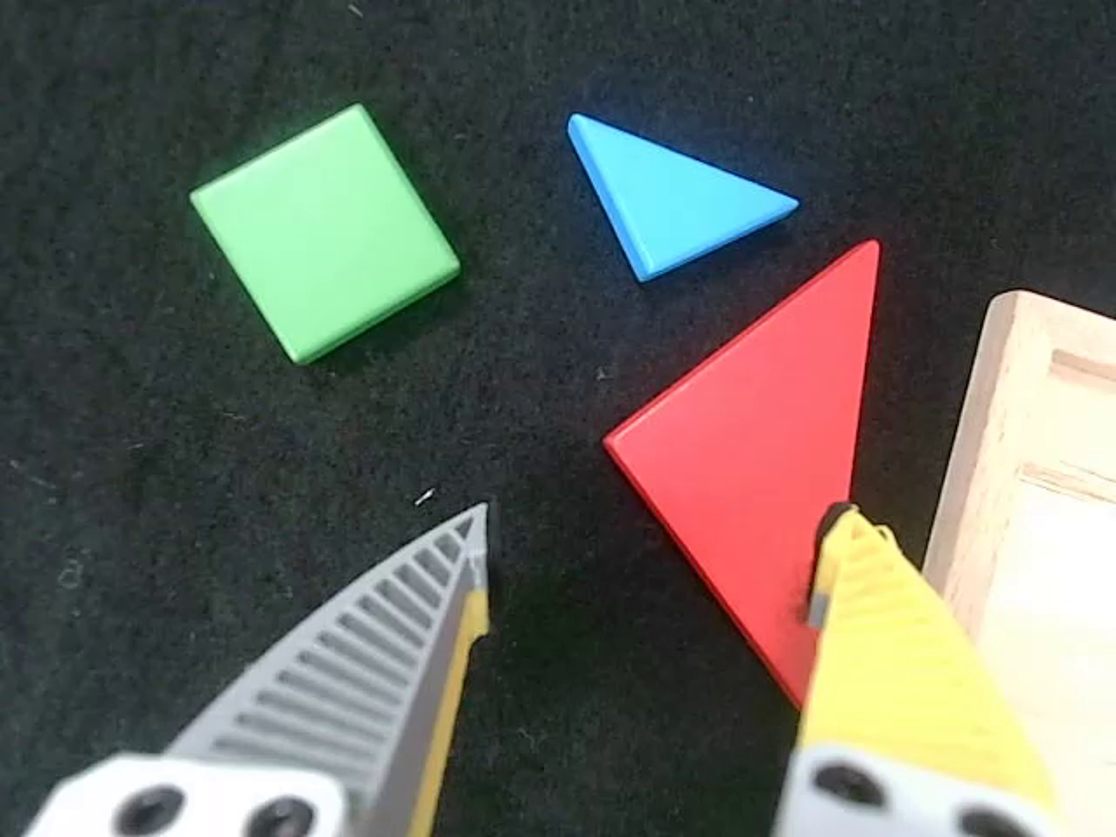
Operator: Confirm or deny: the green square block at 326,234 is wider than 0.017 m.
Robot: yes
